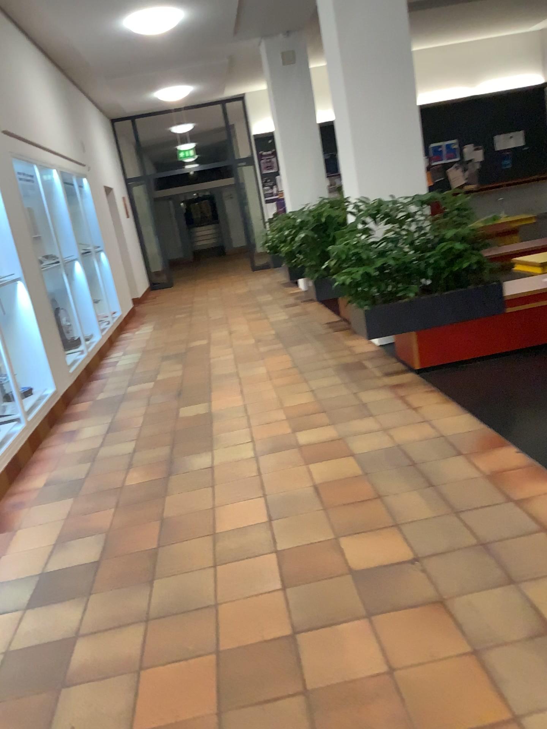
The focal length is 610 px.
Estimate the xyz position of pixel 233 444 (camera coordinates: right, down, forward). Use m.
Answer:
(-0.23, 0.53, 3.68)

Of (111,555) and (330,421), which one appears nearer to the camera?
(111,555)

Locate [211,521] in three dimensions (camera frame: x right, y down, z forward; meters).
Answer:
(-0.28, 0.76, 2.80)

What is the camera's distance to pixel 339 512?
266 centimetres

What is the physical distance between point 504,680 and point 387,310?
283 centimetres

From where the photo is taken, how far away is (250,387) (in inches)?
184

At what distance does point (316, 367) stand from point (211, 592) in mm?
2759

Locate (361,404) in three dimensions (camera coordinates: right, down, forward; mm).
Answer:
(577, 308, 3906)

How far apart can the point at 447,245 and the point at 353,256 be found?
643 millimetres

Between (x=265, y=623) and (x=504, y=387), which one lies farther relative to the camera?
(x=504, y=387)

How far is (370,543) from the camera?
7.81 ft

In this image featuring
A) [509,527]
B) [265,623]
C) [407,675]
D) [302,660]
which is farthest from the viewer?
[509,527]

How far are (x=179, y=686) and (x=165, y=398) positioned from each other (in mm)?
3122

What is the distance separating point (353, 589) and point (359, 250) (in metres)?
2.65

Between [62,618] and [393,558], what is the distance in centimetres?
126

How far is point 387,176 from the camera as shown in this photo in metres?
4.63

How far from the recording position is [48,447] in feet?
13.7

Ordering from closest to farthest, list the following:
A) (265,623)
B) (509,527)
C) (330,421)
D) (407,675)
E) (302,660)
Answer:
(407,675) → (302,660) → (265,623) → (509,527) → (330,421)

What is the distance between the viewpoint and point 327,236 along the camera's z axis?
15.3ft

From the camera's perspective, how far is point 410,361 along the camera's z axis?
434cm

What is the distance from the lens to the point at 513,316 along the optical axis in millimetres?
4230

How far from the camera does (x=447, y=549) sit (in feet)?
7.39

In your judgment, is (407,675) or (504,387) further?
(504,387)
